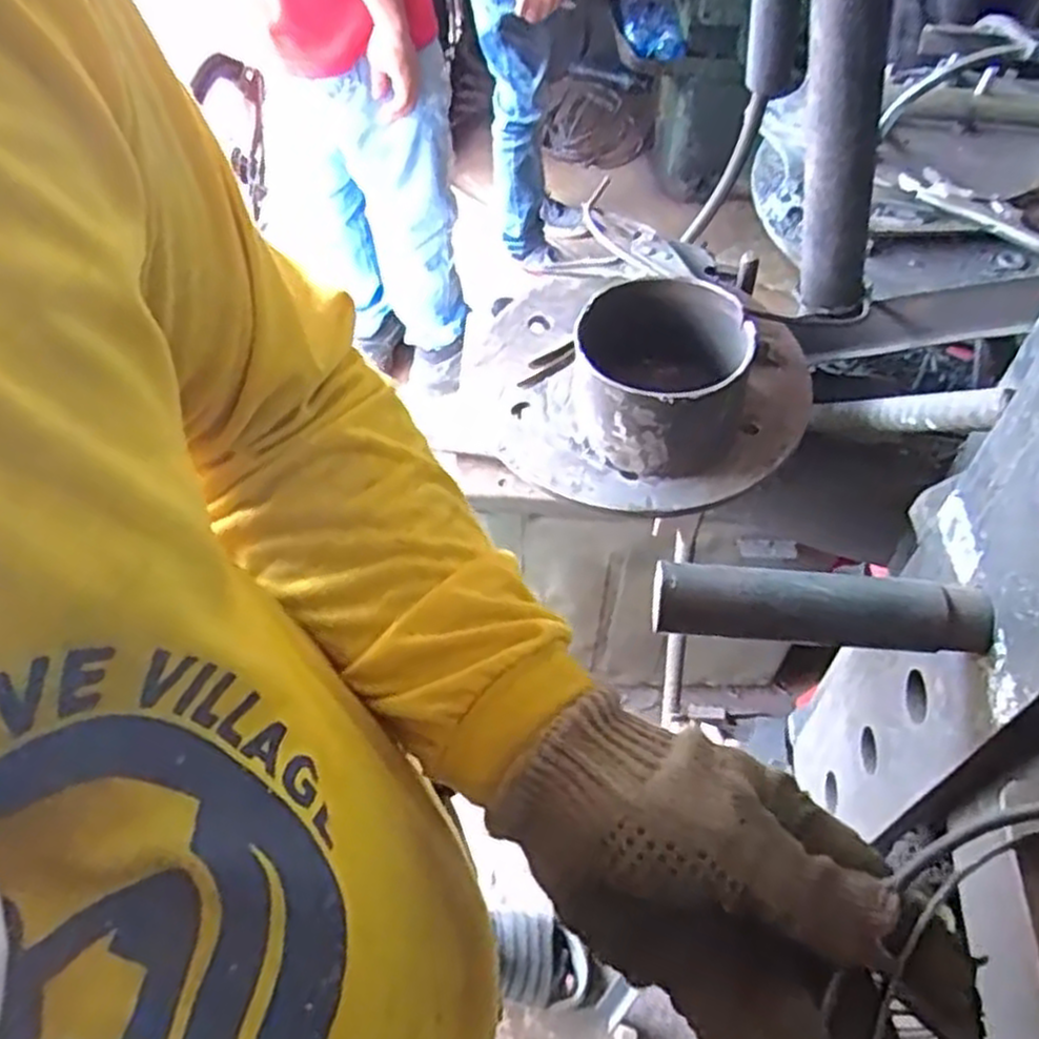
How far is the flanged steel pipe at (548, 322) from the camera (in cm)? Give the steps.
Endpoints: (461, 373), (810, 373)
Physical size ≈ 24.2 cm
Apparent size = 810 − 461 = 349 px
Focal length ≈ 810 px
Depth = focal length × physical size / apparent size = 810 × 24.2 / 349 = 56.2 cm
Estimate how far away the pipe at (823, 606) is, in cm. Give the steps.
Endpoints: (652, 598), (993, 622)
Physical size ≈ 16.6 cm
Apparent size = √((993 − 652)² + (622 − 598)²) = 342 px
Depth = focal length × physical size / apparent size = 810 × 16.6 / 342 = 39.3 cm
